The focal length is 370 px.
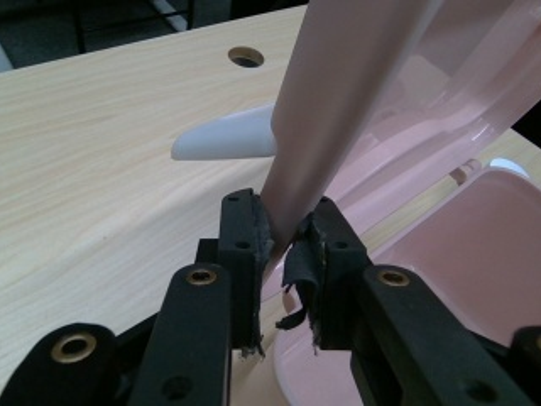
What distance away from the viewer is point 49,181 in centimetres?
31.0

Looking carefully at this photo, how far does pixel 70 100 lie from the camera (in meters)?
0.37

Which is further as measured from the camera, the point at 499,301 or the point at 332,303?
the point at 499,301

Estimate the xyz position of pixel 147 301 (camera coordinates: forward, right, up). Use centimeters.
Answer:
(27.0, -9.3, -7.5)

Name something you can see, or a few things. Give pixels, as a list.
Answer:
- white handle [222, 139]

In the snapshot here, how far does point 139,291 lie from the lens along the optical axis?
27.3 centimetres

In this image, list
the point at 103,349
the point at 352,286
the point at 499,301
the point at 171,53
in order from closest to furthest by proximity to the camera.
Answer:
the point at 103,349 → the point at 352,286 → the point at 499,301 → the point at 171,53

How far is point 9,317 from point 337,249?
10.29 inches

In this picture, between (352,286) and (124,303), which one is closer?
(352,286)

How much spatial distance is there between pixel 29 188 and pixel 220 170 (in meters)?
0.17

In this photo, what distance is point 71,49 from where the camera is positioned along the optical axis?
139.1 cm

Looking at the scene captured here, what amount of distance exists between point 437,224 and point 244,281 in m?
0.26

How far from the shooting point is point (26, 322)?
0.24 meters

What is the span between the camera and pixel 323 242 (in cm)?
8.6

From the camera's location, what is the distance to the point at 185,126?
1.273 ft

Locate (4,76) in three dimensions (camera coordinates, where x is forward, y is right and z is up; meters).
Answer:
(0.372, -0.287, 0.136)

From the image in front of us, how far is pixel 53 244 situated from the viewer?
27.8cm

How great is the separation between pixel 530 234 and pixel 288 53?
378 mm
